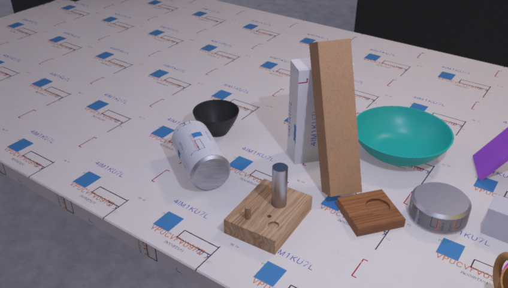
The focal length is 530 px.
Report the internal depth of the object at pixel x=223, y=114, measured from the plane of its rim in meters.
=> about 0.040 metres
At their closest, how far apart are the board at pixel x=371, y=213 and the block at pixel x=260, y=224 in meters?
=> about 0.040 metres
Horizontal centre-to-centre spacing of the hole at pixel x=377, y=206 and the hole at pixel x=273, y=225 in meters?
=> about 0.166 metres
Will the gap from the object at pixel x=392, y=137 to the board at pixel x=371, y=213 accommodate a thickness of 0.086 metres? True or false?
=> false
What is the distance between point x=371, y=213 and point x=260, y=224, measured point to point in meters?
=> about 0.167 metres
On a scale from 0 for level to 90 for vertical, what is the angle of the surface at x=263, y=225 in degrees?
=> about 0°
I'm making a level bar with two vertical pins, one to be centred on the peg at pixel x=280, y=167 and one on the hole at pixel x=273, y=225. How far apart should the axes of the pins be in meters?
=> about 0.048 metres
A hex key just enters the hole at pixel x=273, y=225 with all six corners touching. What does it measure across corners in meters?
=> about 0.016 metres
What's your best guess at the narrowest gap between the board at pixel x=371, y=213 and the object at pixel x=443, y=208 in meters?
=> about 0.017 metres
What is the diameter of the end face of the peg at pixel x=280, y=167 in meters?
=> about 0.022 metres
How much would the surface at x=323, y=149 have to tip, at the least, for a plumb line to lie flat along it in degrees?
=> about 0°
